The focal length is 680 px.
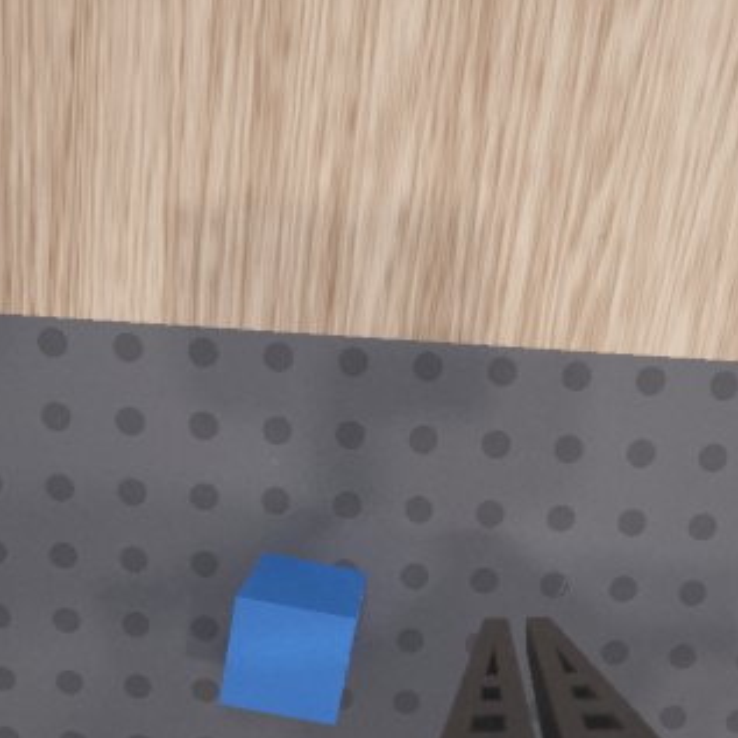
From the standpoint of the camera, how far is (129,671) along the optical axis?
0.204 metres

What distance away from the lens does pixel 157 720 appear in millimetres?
205

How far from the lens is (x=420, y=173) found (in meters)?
0.184

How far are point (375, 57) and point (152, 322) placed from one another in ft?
0.295

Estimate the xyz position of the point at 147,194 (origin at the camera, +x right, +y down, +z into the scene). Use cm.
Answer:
(-5.7, -4.4, 19.1)

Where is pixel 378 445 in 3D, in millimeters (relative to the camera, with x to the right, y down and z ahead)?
(3, 22, 191)

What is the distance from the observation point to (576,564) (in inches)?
7.45

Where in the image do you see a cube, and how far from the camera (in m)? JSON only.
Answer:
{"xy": [292, 639], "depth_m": 0.167}

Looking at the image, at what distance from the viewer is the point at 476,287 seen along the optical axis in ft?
0.607

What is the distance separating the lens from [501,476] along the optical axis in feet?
0.619

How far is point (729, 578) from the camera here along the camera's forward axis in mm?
186

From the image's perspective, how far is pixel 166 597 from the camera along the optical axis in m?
0.201
